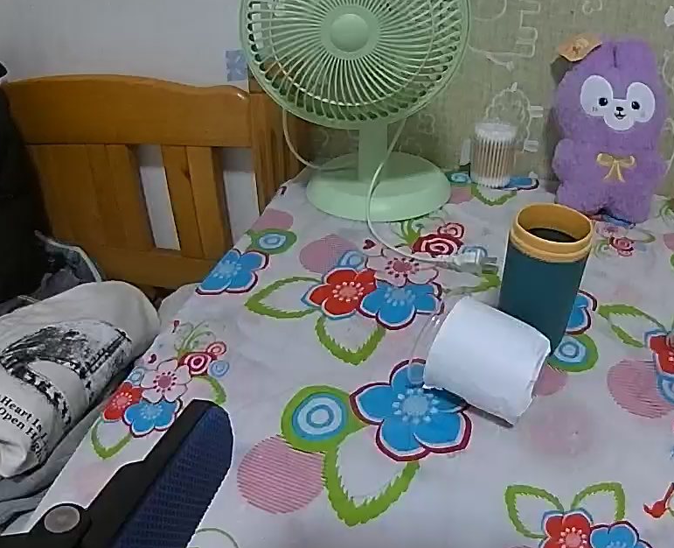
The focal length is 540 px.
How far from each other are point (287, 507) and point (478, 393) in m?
0.139

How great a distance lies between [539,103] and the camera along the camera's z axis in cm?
63.1

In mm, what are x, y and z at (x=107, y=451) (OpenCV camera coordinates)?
(-164, 121, 336)

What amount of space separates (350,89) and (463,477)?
0.352m

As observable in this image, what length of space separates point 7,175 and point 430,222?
704 mm

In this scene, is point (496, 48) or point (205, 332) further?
point (496, 48)

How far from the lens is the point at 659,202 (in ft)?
1.995

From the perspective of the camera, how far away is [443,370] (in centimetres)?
33.5

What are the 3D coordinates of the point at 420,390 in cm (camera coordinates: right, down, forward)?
(5.8, 8.4, 37.6)

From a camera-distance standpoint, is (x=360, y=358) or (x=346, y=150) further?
(x=346, y=150)

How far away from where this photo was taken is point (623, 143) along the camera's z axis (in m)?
0.529

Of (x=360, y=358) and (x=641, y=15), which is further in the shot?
(x=641, y=15)

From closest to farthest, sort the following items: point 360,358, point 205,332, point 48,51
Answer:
point 360,358, point 205,332, point 48,51

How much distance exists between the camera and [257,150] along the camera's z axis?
73.2 cm

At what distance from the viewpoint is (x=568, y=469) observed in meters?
0.302

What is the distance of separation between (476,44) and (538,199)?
213mm

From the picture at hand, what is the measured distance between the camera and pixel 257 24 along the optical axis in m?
0.475

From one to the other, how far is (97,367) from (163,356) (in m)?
0.204

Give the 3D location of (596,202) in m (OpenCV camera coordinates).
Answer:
(0.297, -0.082, 0.565)

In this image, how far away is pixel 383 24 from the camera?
43.9 cm

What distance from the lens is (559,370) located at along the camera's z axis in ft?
1.237

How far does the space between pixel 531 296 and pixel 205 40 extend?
59.5 cm

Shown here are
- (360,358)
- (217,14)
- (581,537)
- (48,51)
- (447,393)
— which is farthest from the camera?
(48,51)
